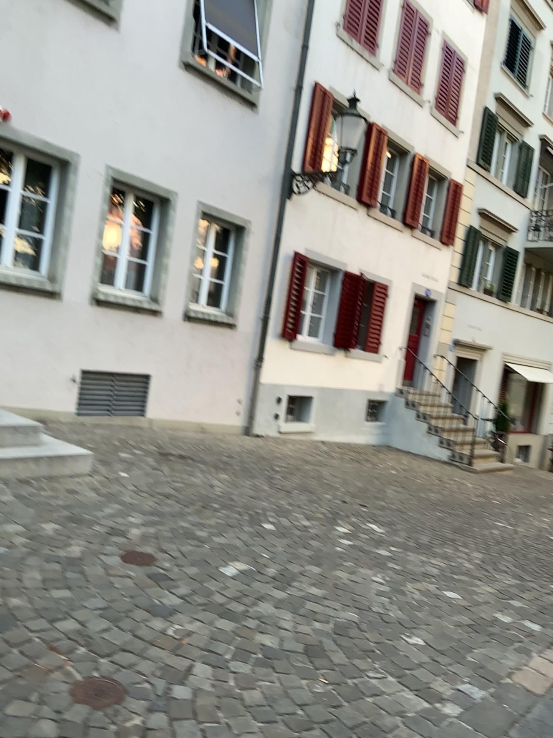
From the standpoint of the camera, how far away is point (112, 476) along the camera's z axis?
4828mm

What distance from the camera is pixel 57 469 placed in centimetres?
456

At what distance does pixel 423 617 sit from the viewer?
10.8ft

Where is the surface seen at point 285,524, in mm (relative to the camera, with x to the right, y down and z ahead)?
(72, 1208, 4555)

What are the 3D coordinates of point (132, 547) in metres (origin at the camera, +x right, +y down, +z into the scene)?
(-0.79, 1.03, 3.42)

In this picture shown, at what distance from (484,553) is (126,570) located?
9.88ft

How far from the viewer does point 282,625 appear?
2.84 meters

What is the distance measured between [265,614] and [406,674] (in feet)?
2.26

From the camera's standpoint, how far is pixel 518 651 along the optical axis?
10.3ft

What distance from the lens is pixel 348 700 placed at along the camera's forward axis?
7.69 feet

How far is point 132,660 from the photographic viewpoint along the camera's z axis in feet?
7.55

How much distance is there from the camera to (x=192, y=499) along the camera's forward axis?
4.73 meters

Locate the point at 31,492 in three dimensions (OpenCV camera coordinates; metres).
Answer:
(-1.55, 0.84, 3.93)

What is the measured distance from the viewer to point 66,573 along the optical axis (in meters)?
2.90

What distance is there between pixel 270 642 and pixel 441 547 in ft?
8.21
